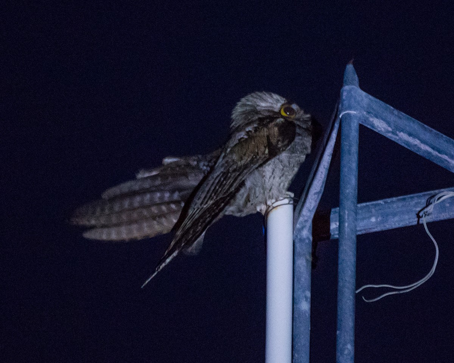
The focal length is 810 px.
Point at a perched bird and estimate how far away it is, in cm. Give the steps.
Pixel: (208, 181)
Opposite edges: (86, 237), (311, 126)
Apparent span = √((311 - 86)² + (237 - 126)²) = 251 px
True span ≈ 34.9 cm
Distance = focal length × true span / apparent span = 810 × 34.9 / 251 = 112.6 cm
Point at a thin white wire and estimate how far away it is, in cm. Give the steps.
Pixel: (432, 270)
Opposite edges: (376, 301), (450, 192)
Apparent span = √((450 - 376)² + (301 - 192)²) = 132 px
True span ≈ 15.7 cm
Distance = focal length × true span / apparent span = 810 × 15.7 / 132 = 96.3 cm
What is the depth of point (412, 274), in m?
1.330
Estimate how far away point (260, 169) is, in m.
1.154
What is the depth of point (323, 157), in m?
0.935
